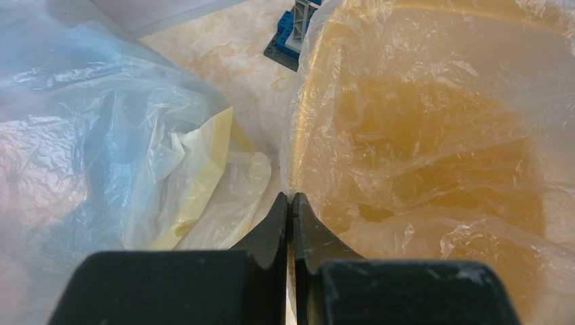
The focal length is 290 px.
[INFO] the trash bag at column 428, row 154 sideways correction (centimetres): right 12
